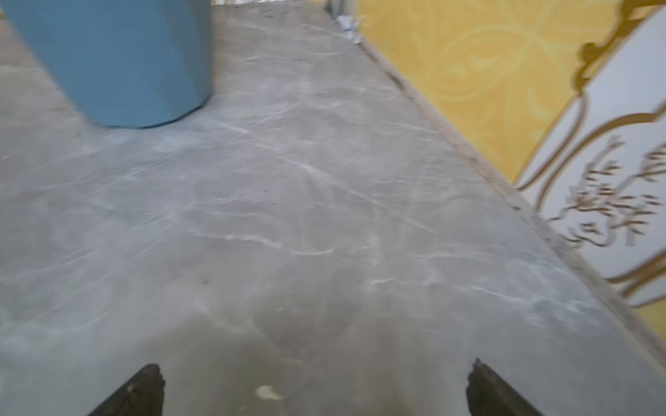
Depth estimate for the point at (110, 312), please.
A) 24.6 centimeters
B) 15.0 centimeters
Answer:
B
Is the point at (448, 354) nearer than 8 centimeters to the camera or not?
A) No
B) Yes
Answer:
A
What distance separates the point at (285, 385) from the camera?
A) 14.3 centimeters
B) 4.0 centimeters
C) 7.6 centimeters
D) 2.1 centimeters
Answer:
A
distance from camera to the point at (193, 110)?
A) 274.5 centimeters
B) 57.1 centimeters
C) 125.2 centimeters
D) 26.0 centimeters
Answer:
D
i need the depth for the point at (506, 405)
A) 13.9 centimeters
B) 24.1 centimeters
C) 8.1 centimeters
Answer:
C
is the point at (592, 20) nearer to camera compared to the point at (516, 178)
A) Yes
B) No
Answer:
A
